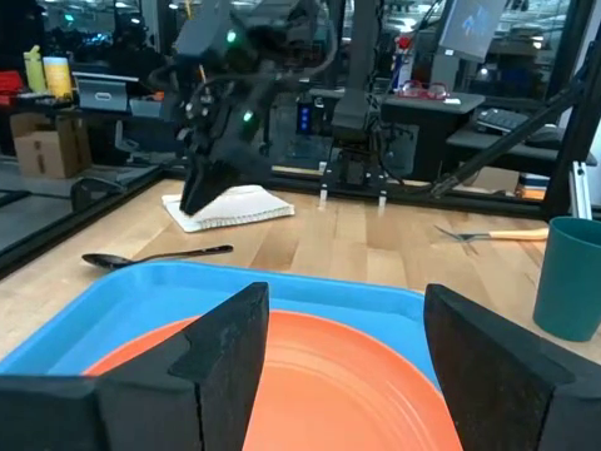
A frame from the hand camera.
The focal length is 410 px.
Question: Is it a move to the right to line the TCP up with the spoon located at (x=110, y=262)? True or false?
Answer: False

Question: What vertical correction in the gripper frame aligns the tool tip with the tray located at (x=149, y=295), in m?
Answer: Down 0.151 m

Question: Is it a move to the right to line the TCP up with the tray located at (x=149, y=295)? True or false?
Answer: False

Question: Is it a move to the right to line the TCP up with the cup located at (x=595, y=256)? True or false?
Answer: True

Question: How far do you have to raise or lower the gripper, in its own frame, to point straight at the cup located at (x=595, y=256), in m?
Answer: Down 0.095 m

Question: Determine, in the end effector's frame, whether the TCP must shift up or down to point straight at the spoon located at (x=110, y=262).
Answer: Down

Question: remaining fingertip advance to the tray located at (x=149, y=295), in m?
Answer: About 0.272 m

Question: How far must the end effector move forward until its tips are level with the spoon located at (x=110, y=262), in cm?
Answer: About 31.5 cm

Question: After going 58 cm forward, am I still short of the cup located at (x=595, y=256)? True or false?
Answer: False

